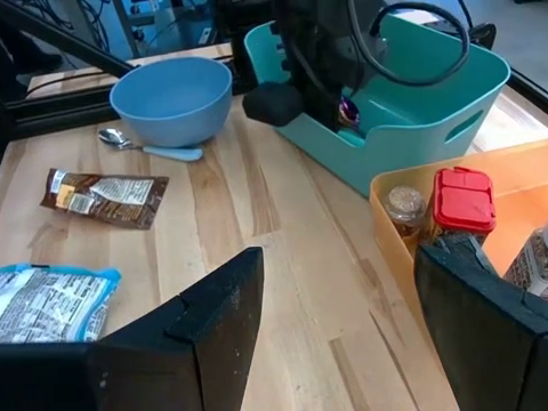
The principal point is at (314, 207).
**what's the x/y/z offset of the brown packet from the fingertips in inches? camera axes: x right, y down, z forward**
(-9.2, -0.9, 12.1)

